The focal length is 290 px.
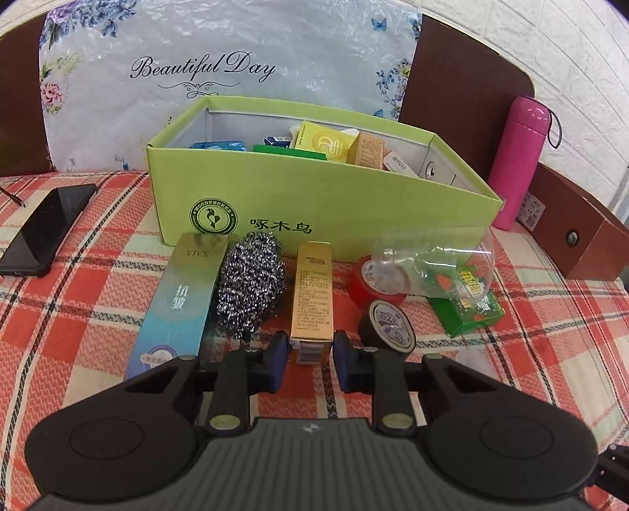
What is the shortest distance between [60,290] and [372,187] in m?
0.246

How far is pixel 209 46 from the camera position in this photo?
0.236 meters

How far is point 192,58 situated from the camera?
9.54 inches

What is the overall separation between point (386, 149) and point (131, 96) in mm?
316

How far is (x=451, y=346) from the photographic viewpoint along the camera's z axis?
202 mm

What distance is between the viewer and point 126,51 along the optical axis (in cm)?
21.5

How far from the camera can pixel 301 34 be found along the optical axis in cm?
23.9

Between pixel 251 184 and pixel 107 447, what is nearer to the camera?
pixel 107 447

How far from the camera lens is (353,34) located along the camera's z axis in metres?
0.242

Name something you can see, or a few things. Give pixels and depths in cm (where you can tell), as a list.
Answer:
- gold carton (313, 291): 16.7 cm
- steel scourer (252, 283): 16.7 cm
- black phone (47, 228)
- green soap box (468, 311): 20.8 cm
- long blue carton (177, 307): 15.6 cm
- flowered plastic bag (220, 71): 25.8 cm

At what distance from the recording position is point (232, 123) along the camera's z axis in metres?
0.292

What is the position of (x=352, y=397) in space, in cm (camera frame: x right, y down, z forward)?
(2.4, 7.7, 15.9)

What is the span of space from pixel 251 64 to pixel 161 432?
32.9cm

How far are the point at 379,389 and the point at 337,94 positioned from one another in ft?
1.028

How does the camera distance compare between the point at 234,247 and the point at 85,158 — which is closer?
the point at 234,247

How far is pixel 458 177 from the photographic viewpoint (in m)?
0.262

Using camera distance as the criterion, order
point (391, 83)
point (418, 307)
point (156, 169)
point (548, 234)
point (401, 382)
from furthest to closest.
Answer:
1. point (548, 234)
2. point (391, 83)
3. point (418, 307)
4. point (156, 169)
5. point (401, 382)

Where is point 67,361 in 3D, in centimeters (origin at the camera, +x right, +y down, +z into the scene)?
(-15.4, 6.0, 13.0)
